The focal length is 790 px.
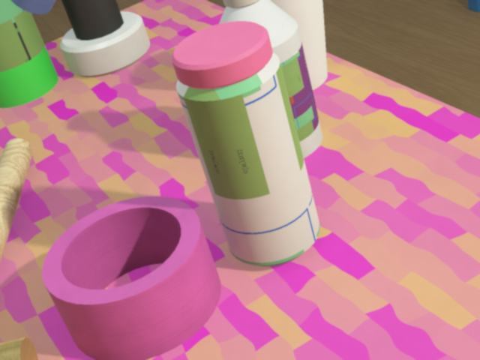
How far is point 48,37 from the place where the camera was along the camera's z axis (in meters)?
3.368

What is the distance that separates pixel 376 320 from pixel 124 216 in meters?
0.176

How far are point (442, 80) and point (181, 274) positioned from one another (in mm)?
1927

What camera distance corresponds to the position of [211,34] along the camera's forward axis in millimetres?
454

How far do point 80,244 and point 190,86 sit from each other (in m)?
0.136

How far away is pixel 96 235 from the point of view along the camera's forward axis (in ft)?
1.670

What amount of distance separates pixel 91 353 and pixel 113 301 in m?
0.053

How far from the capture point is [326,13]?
284.1 centimetres

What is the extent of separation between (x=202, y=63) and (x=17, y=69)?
42.2 centimetres

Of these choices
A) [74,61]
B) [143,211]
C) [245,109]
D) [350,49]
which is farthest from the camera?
[350,49]

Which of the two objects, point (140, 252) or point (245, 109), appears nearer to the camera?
point (245, 109)

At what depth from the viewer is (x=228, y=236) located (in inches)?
19.62

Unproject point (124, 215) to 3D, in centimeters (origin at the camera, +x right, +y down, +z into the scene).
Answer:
(-7.5, 2.3, 51.0)

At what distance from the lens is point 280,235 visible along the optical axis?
48.1 centimetres

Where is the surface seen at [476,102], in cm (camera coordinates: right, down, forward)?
(63.3, -20.8, 210.5)

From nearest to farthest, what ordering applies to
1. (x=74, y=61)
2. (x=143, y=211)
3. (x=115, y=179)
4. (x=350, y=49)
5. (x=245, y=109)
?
1. (x=245, y=109)
2. (x=143, y=211)
3. (x=115, y=179)
4. (x=74, y=61)
5. (x=350, y=49)

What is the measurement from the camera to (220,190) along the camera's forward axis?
0.471m

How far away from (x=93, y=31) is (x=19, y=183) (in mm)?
229

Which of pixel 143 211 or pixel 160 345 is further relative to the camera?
pixel 143 211

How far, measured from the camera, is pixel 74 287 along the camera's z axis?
454 millimetres

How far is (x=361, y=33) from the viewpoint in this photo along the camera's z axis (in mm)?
2631

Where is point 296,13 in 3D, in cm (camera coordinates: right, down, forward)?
(4.5, -13.4, 63.1)

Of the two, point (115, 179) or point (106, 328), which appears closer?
point (106, 328)
